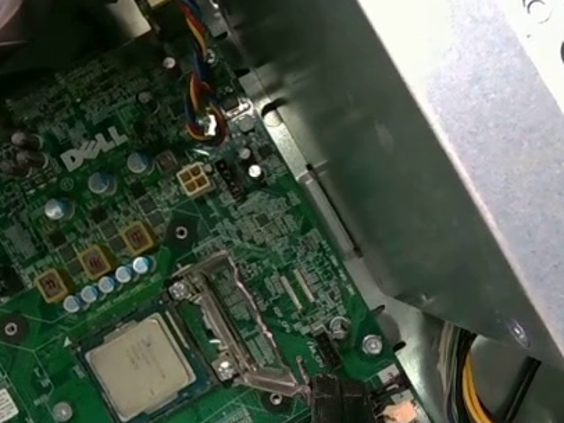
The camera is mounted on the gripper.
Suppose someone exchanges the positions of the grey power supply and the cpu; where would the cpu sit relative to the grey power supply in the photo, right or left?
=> right
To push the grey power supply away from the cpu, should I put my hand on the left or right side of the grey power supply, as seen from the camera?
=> left
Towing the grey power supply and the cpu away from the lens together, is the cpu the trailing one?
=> no
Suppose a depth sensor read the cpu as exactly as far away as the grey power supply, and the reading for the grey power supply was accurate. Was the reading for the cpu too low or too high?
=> too low
